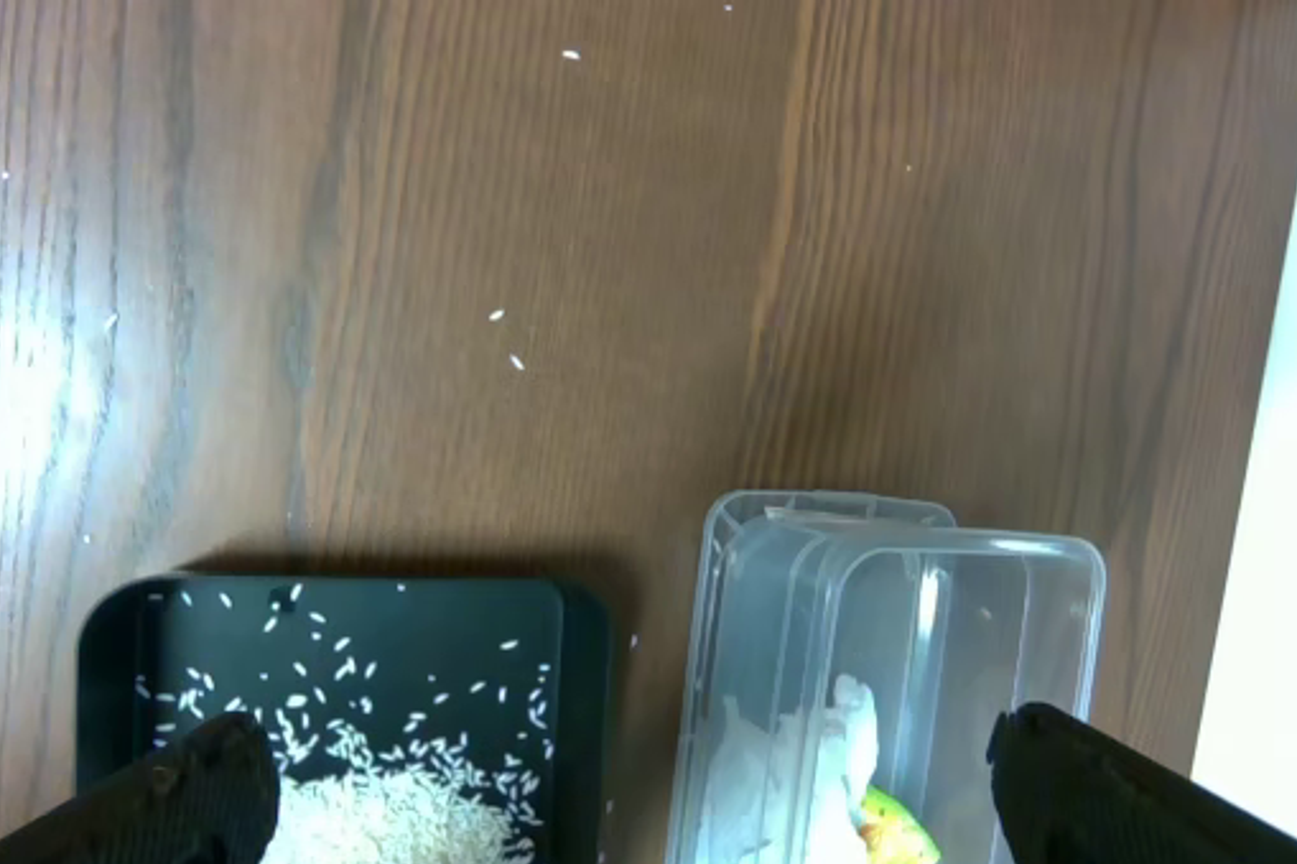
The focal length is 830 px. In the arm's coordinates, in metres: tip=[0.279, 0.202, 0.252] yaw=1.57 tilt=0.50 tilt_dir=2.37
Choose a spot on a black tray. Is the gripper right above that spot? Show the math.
Black tray: at (426, 625)
Going straight down, the gripper lands at: (397, 474)
Gap right in the picture ≈ 0.010 m
Gap up in the picture ≈ -0.064 m
Picture right, in the arm's axes = (cos(yaw), sin(yaw)) = (cos(1.57), sin(1.57)) = (0.001, 1.000)
Picture up, in the arm's axes = (-sin(yaw), cos(yaw)) = (-1.000, 0.001)
Move = gap right × picture right + gap up × picture up = 0.010 × (0.001, 1.000) + (-0.064) × (-1.000, 0.001) = (0.064, 0.010) m
Target = tip + move = (0.279, 0.202) + (0.064, 0.010) = (0.343, 0.212) m
Distance to move = √(0.064² + 0.010²) = 0.065 m
Lined up (within 0.02 m)? 0.065 ≥ 0.02, so no
